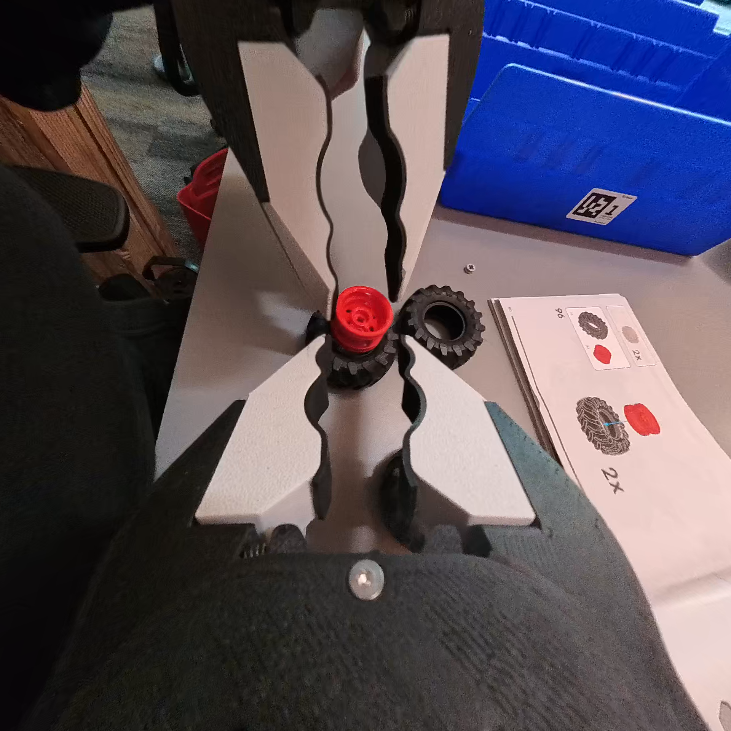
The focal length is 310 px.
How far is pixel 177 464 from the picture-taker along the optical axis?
0.239ft

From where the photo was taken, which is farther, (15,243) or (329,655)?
(15,243)

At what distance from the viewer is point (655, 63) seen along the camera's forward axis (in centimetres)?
31.5

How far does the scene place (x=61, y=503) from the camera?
0.11 m

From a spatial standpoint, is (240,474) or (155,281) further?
(155,281)

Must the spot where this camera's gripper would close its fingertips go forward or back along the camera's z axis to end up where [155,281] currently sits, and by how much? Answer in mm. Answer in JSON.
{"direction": "forward", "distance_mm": 542}

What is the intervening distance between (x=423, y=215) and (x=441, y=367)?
7.3 centimetres

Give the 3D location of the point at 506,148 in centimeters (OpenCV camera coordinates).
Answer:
(10.0, -15.4, 21.7)

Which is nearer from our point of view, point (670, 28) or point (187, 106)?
point (670, 28)

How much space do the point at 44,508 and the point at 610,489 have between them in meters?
0.27

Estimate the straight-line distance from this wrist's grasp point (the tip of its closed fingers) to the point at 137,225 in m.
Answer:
0.78

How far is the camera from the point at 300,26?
0.294ft

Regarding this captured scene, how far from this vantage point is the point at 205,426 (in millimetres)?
167

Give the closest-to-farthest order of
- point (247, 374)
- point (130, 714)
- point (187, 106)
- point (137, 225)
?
point (130, 714), point (247, 374), point (137, 225), point (187, 106)

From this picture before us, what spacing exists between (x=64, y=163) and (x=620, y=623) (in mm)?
761

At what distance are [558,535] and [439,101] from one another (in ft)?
0.47

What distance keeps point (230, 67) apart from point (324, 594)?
0.13m

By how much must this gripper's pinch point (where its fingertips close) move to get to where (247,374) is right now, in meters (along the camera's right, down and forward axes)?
(-0.070, 0.020, 0.029)

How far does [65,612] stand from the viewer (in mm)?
103

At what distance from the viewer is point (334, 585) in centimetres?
4.9

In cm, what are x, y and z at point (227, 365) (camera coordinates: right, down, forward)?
(-8.2, 0.0, 18.2)

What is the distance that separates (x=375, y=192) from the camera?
0.525ft

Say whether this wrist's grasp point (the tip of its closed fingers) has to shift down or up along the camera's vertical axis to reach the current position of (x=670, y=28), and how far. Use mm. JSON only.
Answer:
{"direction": "up", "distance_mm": 310}

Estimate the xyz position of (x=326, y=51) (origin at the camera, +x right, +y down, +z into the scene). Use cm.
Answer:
(-1.5, -12.0, 11.7)

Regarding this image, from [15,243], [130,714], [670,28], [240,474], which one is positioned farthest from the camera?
[670,28]

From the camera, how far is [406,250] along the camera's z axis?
14.4cm

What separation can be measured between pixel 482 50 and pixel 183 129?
145.4 cm
